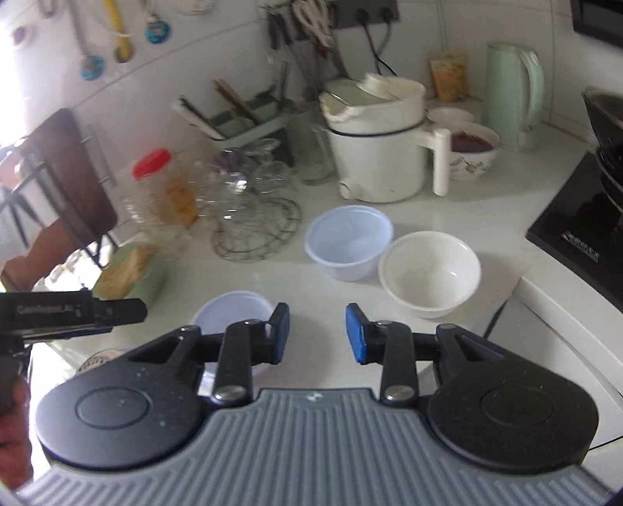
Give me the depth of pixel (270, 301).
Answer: Approximately 38.3 cm
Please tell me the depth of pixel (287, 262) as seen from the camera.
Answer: Approximately 43.0 cm
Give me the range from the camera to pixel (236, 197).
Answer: Approximately 36.8 cm
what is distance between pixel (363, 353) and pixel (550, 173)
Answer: Approximately 61.2 cm
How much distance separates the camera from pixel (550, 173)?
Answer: Approximately 43.9 cm
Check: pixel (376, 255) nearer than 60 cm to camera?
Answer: Yes
